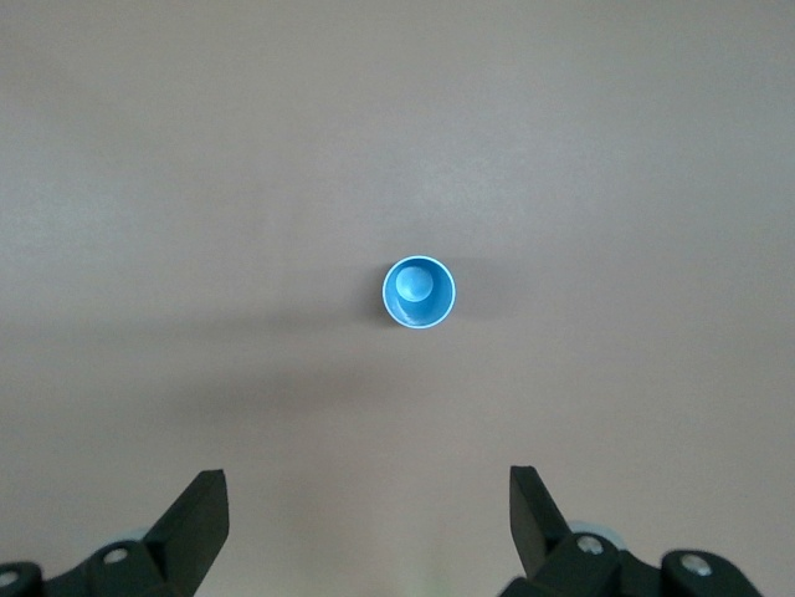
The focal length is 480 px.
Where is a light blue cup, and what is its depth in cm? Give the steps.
Pixel: (417, 285)
Edge pixels: (383, 291), (455, 291)
Span in pixels = 455 - 383 = 72 px
True span: about 9.1 cm
Distance from the camera = focal length * true span / span in pixels = 480 * 9.1 / 72 = 60.7 cm
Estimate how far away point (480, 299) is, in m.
0.626
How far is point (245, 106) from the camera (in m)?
0.590
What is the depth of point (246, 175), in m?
0.602
